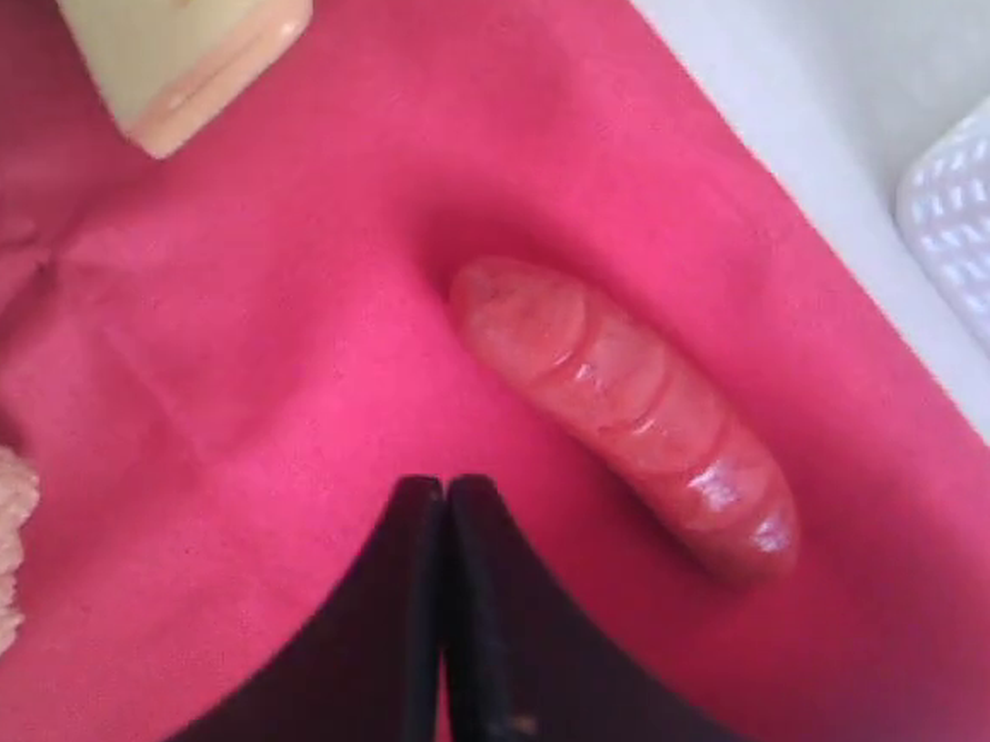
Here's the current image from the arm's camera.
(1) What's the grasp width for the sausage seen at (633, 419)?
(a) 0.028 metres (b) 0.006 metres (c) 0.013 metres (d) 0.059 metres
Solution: a
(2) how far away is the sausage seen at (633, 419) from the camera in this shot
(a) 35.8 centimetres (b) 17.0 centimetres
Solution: b
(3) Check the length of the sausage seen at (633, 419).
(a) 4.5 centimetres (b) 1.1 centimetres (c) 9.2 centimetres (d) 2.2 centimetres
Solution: c
